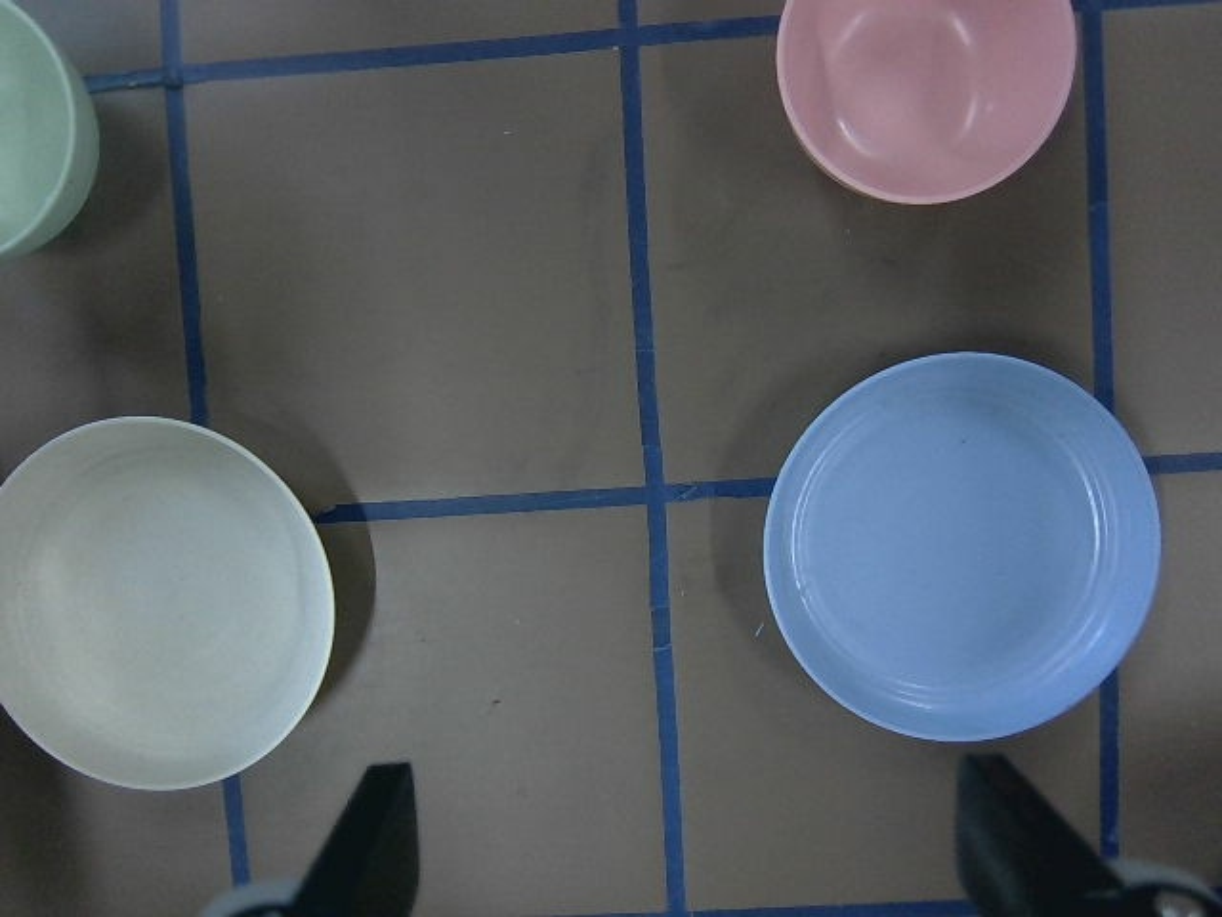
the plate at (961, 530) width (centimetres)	20
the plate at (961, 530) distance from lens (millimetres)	473
